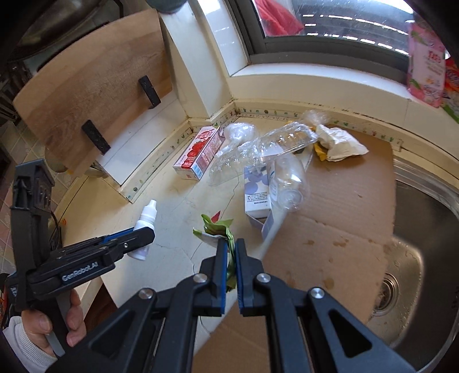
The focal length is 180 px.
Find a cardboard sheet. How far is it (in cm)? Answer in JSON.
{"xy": [344, 215], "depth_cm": 20.3}
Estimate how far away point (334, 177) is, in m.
0.243
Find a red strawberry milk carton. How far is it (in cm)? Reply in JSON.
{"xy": [201, 152], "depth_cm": 33.5}
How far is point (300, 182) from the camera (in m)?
0.204
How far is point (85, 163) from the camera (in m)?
0.258
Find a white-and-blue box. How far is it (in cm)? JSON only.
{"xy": [255, 198], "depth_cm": 23.6}
